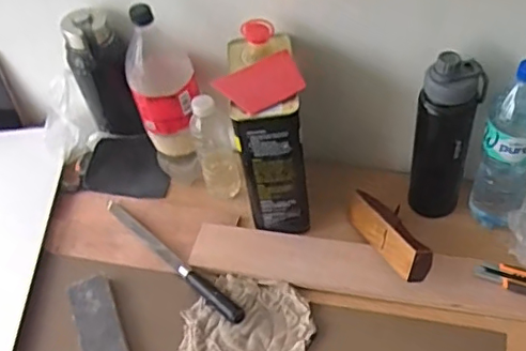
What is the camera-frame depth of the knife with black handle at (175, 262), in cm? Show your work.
Edges: (108, 204), (241, 321)
True span across the line of sight: about 26.4 cm
Apparent span = sqrt((241 - 108)^2 + (321 - 204)^2) = 177 px
Focal length: about 610 px
Depth = focal length * true span / apparent span = 610 * 26.4 / 177 = 91.0 cm
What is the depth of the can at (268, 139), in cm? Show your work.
Edges: (258, 18), (276, 232)
True span across the line of sight: about 30.9 cm
Apparent span = sqrt((276 - 258)^2 + (232 - 18)^2) = 215 px
Depth = focal length * true span / apparent span = 610 * 30.9 / 215 = 87.7 cm
